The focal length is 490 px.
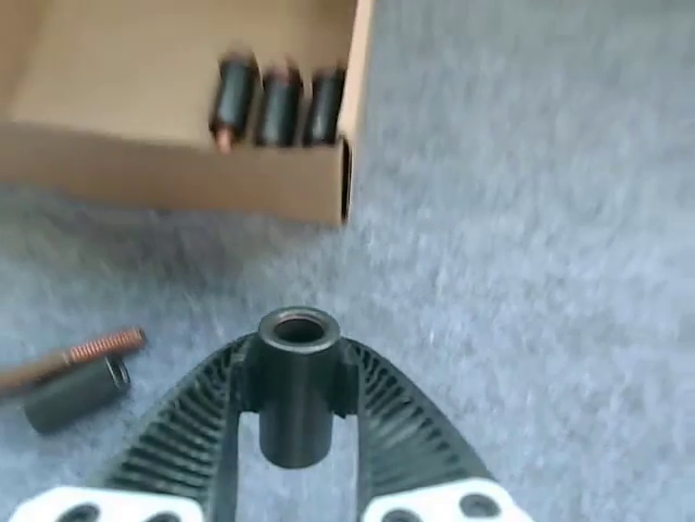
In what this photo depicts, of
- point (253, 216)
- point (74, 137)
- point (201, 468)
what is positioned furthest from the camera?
point (253, 216)

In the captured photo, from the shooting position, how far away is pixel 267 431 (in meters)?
0.117

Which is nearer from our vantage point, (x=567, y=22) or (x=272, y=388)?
(x=272, y=388)

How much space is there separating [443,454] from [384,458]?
11 mm

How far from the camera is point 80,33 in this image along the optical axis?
26.1cm

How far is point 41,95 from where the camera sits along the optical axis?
0.807 ft

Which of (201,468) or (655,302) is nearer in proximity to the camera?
(201,468)

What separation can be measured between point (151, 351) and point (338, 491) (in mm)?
99

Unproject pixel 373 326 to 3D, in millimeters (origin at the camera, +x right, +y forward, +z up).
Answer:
(8, 214, -29)

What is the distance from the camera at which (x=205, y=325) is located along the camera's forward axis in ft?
0.717

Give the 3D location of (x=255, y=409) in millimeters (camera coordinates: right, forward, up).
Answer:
(-24, 117, -35)

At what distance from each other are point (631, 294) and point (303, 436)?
166 millimetres

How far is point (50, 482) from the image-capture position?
19.4 centimetres

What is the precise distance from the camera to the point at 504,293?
21.4cm

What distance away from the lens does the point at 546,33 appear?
0.856ft

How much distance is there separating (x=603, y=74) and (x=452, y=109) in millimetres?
81

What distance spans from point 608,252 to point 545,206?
0.034m

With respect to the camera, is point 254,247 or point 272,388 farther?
point 254,247

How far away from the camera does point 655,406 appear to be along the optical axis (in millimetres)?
197

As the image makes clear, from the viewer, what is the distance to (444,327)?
212mm

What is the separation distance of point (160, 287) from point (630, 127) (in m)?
0.238

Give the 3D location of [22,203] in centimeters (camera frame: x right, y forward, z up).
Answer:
(-16.6, 24.4, 2.9)

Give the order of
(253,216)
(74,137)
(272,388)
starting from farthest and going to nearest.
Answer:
(253,216), (74,137), (272,388)
